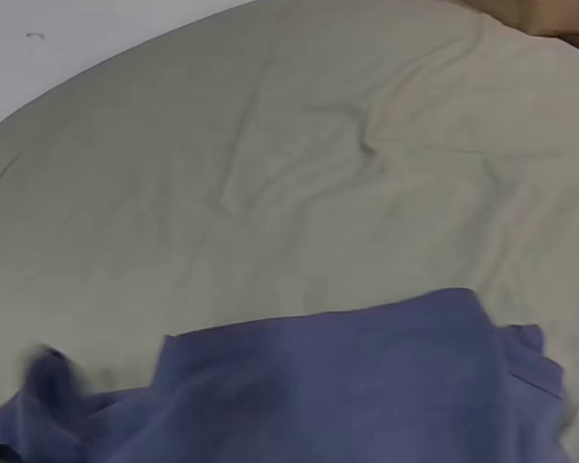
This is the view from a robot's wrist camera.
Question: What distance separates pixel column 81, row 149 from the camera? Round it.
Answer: 55 cm

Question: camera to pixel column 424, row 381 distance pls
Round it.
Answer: 17 cm

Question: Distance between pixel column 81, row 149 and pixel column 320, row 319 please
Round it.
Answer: 48 cm

